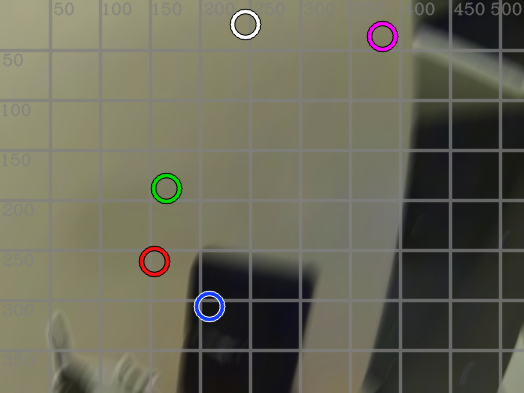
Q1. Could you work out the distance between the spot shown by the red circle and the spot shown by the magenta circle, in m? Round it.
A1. 0.12

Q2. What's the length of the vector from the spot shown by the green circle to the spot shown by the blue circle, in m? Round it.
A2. 0.05

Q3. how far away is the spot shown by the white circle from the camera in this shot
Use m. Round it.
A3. 0.13

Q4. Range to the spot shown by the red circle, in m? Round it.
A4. 0.13

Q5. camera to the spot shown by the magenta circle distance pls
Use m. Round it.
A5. 0.13

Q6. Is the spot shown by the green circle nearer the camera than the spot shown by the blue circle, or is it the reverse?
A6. spot shown by the blue circle

